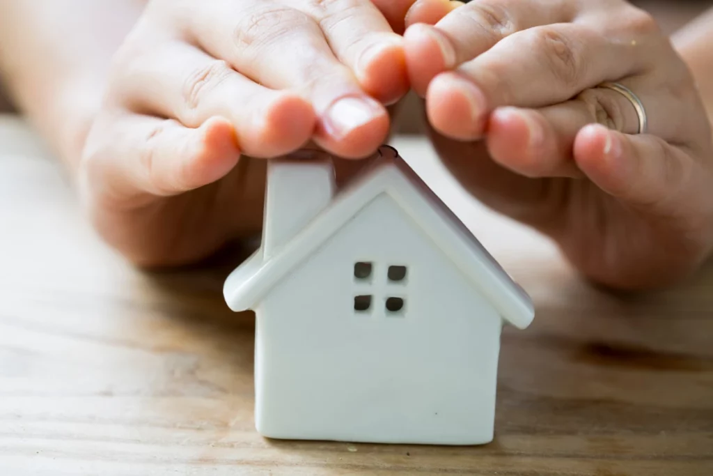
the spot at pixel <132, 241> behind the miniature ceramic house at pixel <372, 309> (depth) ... 0.080 m
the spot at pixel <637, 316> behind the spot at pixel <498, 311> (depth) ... 0.079 m
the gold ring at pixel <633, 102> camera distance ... 0.334 m
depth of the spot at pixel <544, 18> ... 0.337 m
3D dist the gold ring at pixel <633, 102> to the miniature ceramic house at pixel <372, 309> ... 0.101 m
